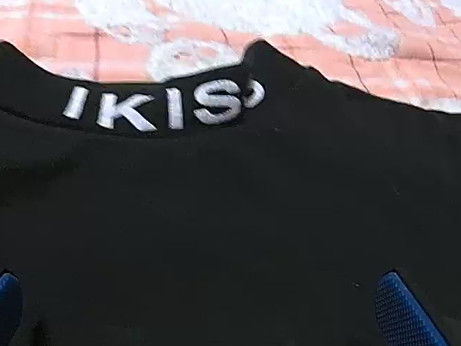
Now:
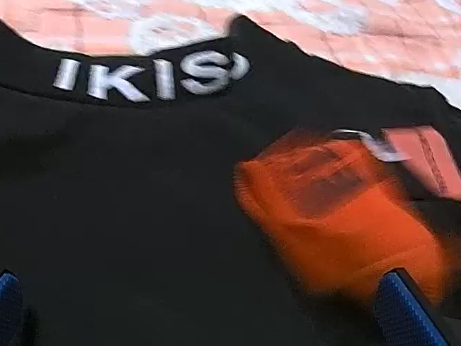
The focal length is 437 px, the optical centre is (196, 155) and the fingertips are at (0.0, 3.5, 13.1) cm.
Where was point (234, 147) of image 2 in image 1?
[245, 175]
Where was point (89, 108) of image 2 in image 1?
[96, 137]
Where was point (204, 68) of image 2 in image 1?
[216, 97]
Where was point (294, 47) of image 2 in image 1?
[315, 73]
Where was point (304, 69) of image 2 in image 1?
[324, 96]
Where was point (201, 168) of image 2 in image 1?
[211, 195]
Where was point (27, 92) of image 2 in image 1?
[35, 120]
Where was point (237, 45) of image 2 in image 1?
[252, 72]
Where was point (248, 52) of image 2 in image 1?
[265, 80]
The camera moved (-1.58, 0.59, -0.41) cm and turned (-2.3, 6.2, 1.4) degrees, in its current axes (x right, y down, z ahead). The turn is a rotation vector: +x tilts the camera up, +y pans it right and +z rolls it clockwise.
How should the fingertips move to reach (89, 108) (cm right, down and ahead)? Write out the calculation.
Same point in image 1: (96, 137)
Lens distortion: small
Corrected for the turn = (96, 137) rotated by (2.3, -6.2, -1.4) degrees = (44, 122)
Disparity in x = 44 − 89 = -45 px
Pixels from centre = 44 − 196 = -152 px
Depth = (focal length × move right − pixels from centre × move ahead) / disparity = (437 × (-1.58) − (-152) × (-0.41)) / (-45) = (-690.46 − 62.32) / (-45) = -752.78 / (-45) = 16.7 cm
Right of the camera = (x − centre x) × depth / focal length = (89 − 196) × 16.7 / 437 = -4.1 cm
Down from the camera = (y − centre y) × depth / focal length = (108 − 155) × 16.7 / 437 = -1.8 cm
From the fingertips = (right, down, depth) − fingertips = (-4.1, -1.8, 16.7) − (0.0, 3.5, 13.1) = (-4.1, -5.3, 3.6) cm
Between the fingers? no
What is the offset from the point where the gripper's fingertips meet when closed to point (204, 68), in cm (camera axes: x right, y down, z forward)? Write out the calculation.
Same point in image 1: (216, 97)
Lens distortion: small
Corrected for the turn = (216, 97) rotated by (2.3, -6.2, -1.4) degrees = (167, 79)
Disparity in x = 167 − 204 = -37 px
Pixels from centre = 167 − 196 = -29 px
Depth = (focal length × move right − pixels from centre × move ahead) / disparity = (437 × (-1.58) − (-29) × (-0.41)) / (-37) = (-690.46 − 11.89) / (-37) = -702.35 / (-37) = 19.0 cm
Right of the camera = (x − centre x) × depth / focal length = (204 − 196) × 19.0 / 437 = 0.3 cm
Down from the camera = (y − centre y) × depth / focal length = (68 − 155) × 19.0 / 437 = -3.8 cm
From the fingertips = (right, down, depth) − fingertips = (0.3, -3.8, 19.0) − (0.0, 3.5, 13.1) = (0.3, -7.3, 5.9) cm
Between the fingers? no
